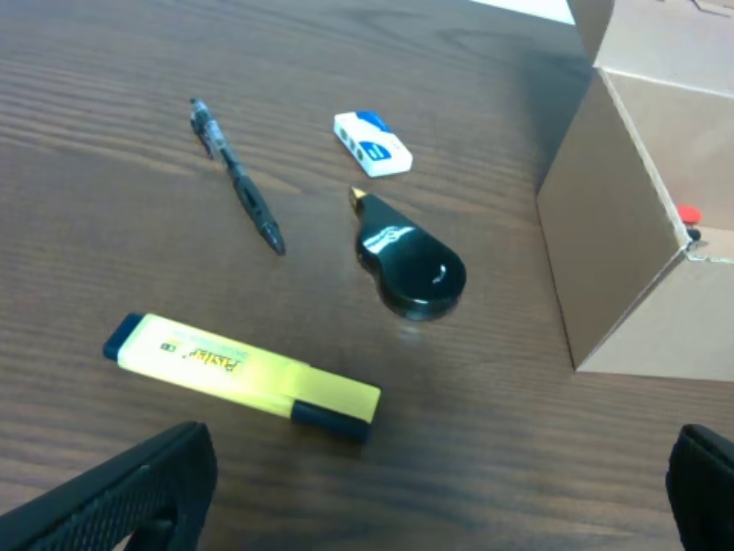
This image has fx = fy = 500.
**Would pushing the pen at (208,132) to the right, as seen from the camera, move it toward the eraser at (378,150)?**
yes

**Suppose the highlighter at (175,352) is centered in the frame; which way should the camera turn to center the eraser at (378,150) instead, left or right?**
right

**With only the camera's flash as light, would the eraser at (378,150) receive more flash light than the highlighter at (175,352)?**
no

